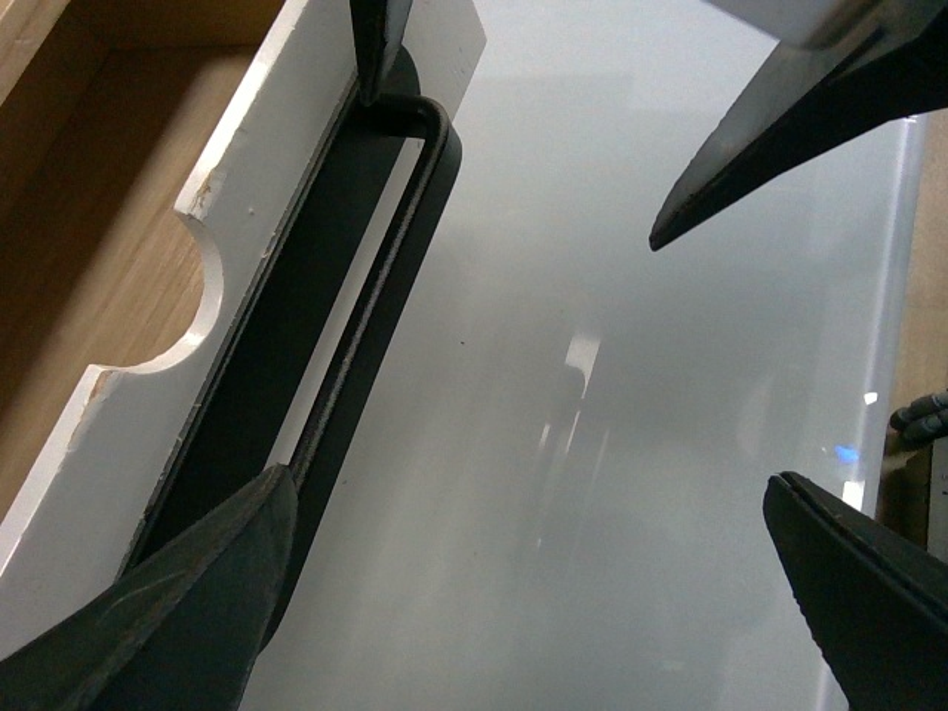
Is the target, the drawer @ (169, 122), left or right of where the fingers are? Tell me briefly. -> Left, I think.
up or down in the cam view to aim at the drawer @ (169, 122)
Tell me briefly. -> Up in the wrist-cam view.
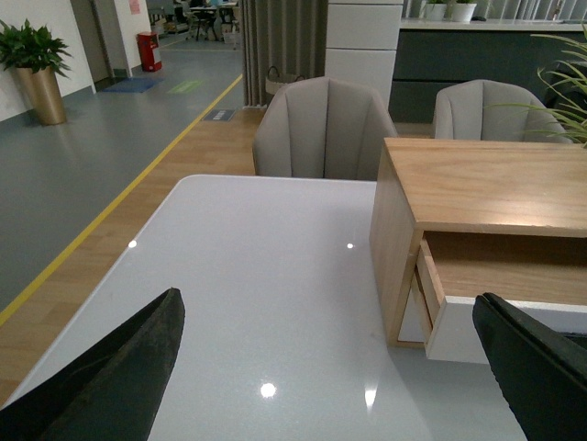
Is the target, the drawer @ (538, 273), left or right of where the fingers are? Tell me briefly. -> Right, I think.
